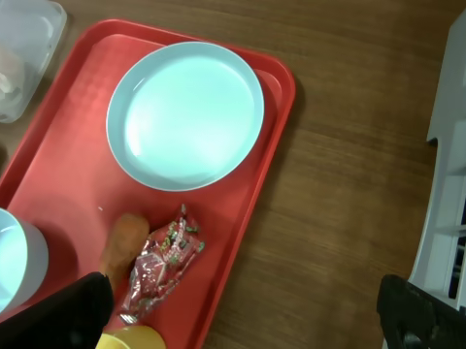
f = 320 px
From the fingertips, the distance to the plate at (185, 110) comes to 312 mm.
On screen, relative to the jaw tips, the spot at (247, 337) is lower.
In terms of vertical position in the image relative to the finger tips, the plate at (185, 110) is further up.
